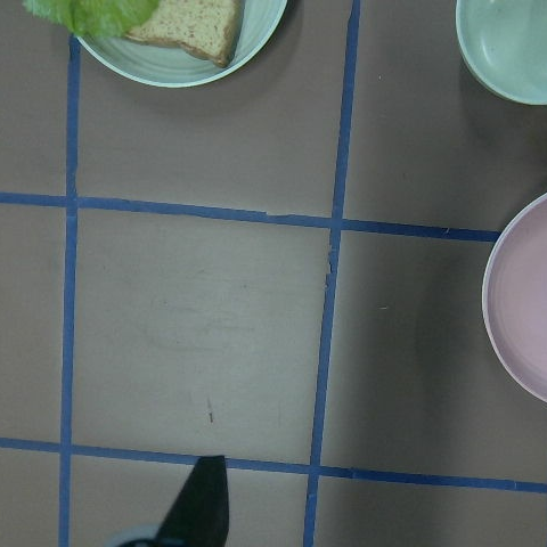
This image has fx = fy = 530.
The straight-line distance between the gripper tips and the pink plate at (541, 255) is 14.6 inches.
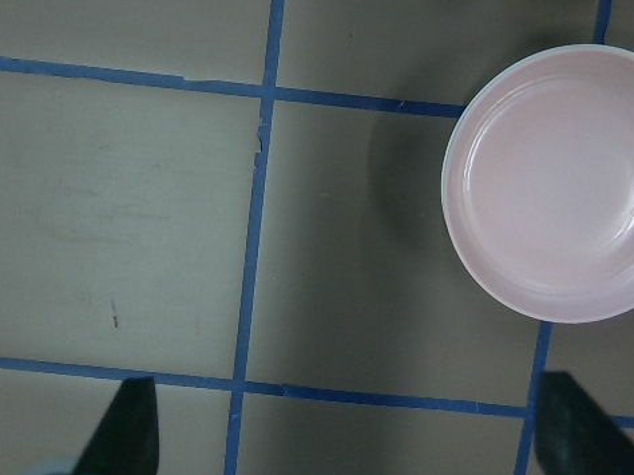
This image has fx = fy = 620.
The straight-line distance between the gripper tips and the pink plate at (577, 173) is 15.0 inches.
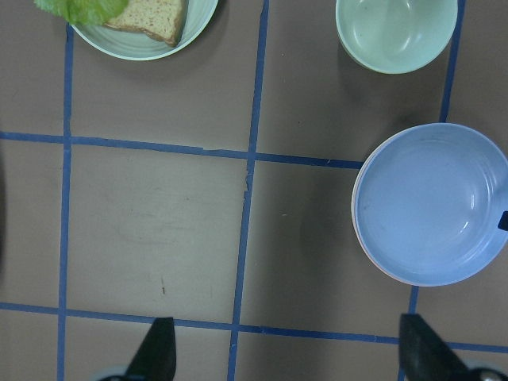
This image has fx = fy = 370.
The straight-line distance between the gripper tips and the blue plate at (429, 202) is 15.6 inches.
